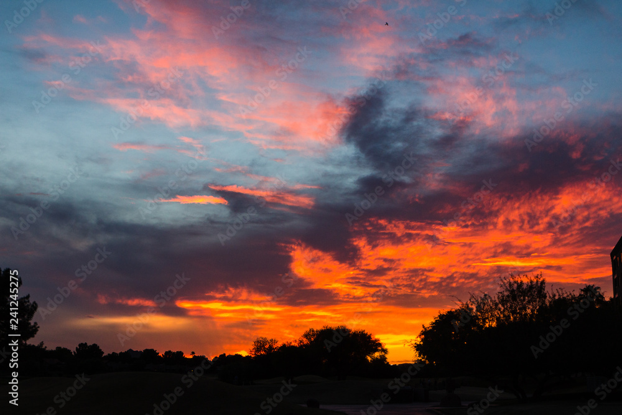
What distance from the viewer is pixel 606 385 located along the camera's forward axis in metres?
42.2

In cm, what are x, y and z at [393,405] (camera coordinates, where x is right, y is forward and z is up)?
(815, 5259, -1955)

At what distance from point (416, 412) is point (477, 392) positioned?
3196cm

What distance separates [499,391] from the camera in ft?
223

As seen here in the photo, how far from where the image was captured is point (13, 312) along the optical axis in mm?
58969

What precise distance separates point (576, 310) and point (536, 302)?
3663 millimetres

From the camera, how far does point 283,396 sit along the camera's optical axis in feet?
198

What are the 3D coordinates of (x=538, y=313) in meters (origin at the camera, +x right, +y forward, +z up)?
(18.79, 43.97, -8.79)

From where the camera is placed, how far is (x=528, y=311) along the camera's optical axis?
4456 cm

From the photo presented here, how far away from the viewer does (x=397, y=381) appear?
75188 millimetres

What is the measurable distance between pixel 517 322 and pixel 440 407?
10283 millimetres

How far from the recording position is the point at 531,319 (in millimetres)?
43344

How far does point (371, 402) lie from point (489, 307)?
1899cm

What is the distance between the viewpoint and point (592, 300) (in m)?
45.0

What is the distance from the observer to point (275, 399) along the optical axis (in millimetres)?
33375

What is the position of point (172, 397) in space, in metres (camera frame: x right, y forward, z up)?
(-8.15, 31.31, -11.17)

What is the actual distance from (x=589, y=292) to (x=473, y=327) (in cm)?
2141
